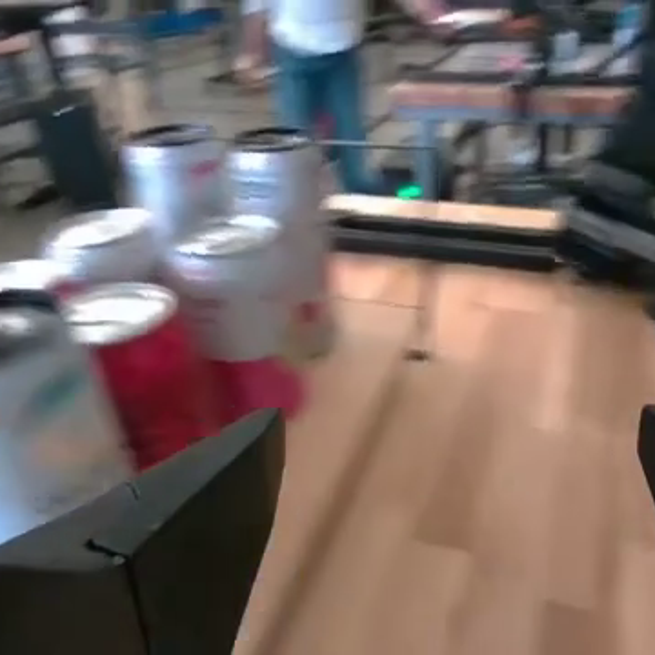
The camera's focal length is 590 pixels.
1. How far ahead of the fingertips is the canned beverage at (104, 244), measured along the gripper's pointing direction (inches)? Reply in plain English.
In the gripper's forward direction, the gap from the tips to the canned beverage at (104, 244) measures 9.0 inches.
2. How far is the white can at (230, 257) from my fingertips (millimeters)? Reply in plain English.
The straight-line distance between the gripper tips and the white can at (230, 257) is 238 millimeters.
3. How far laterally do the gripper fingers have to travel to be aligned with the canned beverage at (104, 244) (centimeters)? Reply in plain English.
Relative to the jaws, the side-to-side position of the canned beverage at (104, 244) is 18.4 centimeters to the left.
